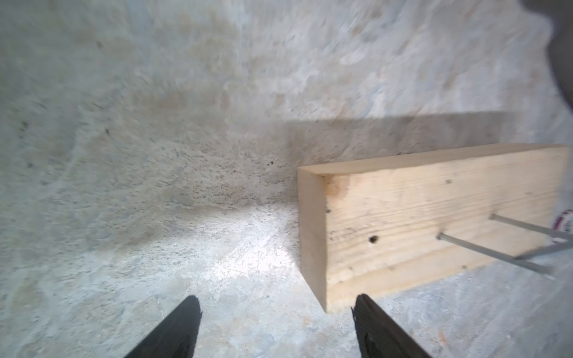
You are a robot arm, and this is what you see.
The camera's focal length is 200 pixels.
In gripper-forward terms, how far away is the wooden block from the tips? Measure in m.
0.030 meters.
